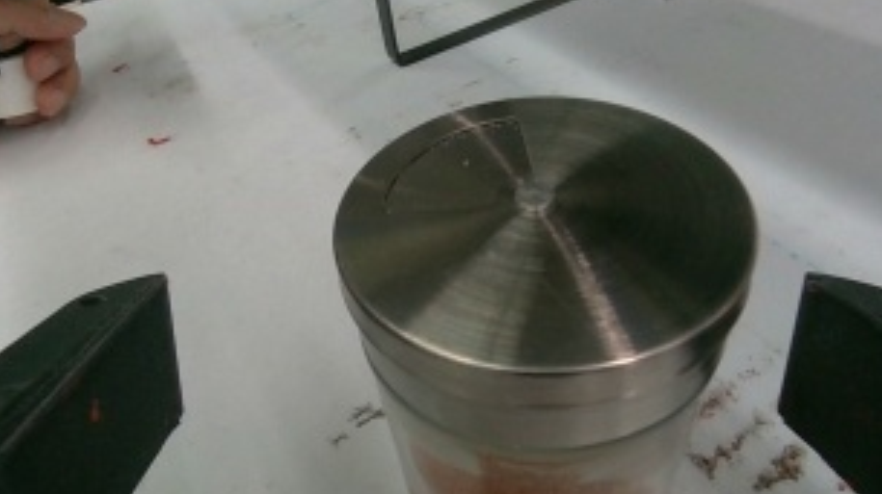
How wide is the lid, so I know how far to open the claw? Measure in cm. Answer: 4.4 cm.
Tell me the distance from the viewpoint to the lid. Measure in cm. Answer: 7.2 cm.
